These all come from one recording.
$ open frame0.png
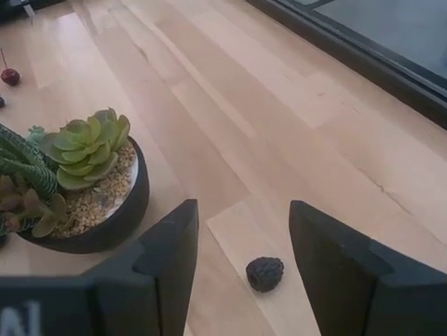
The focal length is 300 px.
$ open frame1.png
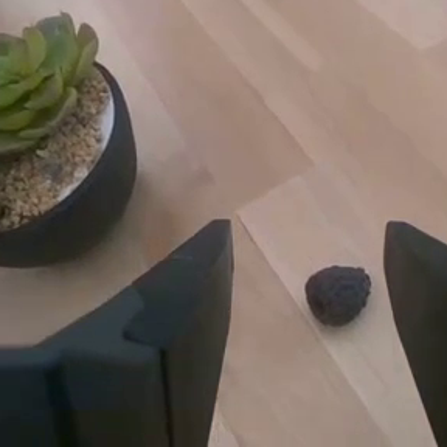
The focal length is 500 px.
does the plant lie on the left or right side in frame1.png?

Left.

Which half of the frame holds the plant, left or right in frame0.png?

Left.

